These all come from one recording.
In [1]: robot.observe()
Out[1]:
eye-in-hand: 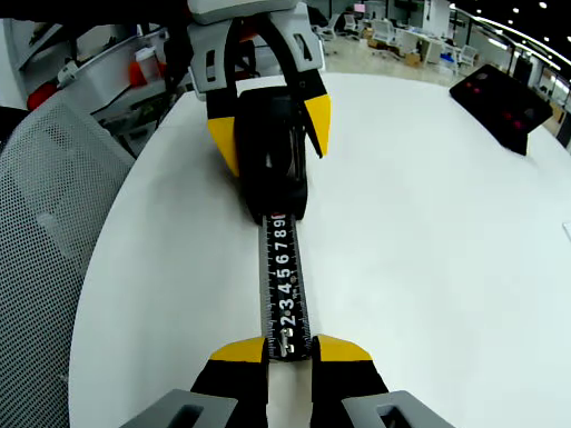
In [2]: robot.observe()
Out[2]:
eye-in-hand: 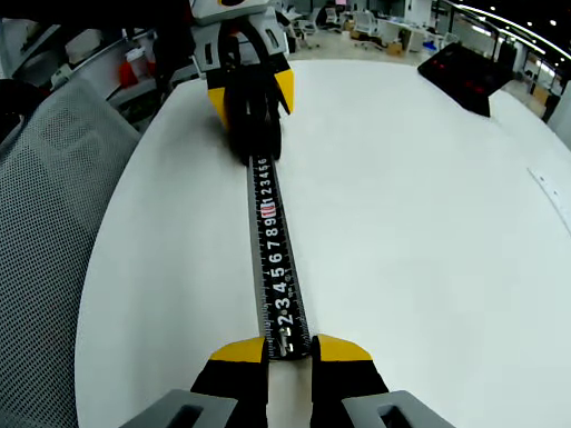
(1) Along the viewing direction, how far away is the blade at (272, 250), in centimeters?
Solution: 15.0
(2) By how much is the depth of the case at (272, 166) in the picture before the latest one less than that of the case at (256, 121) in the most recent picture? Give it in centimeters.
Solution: 5.0
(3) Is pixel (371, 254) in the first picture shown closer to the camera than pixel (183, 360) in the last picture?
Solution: no
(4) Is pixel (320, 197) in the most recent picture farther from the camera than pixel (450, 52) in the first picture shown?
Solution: no
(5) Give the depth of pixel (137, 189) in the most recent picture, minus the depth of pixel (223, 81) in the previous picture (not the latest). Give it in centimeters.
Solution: 5.9
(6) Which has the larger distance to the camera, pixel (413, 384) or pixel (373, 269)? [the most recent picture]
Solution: pixel (373, 269)
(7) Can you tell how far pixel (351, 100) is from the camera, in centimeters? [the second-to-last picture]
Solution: 31.4
